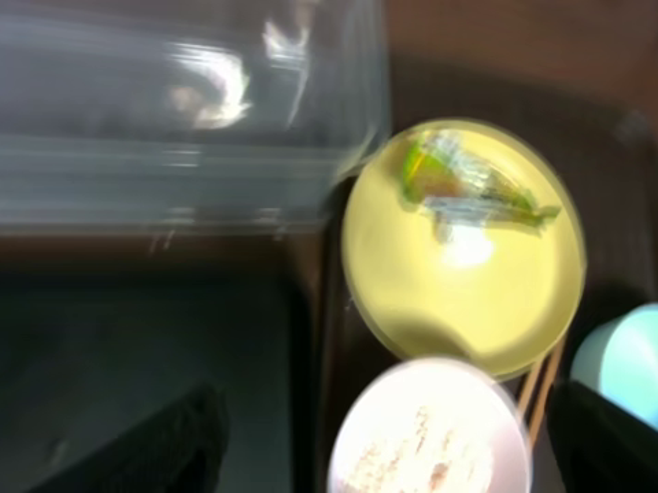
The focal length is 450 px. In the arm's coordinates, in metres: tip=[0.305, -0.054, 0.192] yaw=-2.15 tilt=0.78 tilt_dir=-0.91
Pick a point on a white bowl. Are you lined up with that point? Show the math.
White bowl: pixel (437, 381)
Spot straight below the gripper: (283, 383)
Gap right in the picture ≈ 0.091 m
Gap up in the picture ≈ 0.001 m
Picture right, in the arm's axes = (cos(yaw), sin(yaw)) = (cos(-2.15), sin(-2.15)) = (-0.547, -0.837)
Picture up, in the arm's axes = (-sin(yaw), cos(yaw)) = (0.837, -0.547)
Move = gap right · picture right + gap up · picture up = 0.091 · (-0.547, -0.837) + 0.001 · (0.837, -0.547) = (-0.049, -0.077) m
Goal = tip + move = (0.305, -0.054) + (-0.049, -0.077) = (0.256, -0.131) m
Distance to move = √((-0.049)² + (-0.077)²) = 0.091 m
Lined up (within 0.02 m)? 0.091 ≥ 0.02, so no
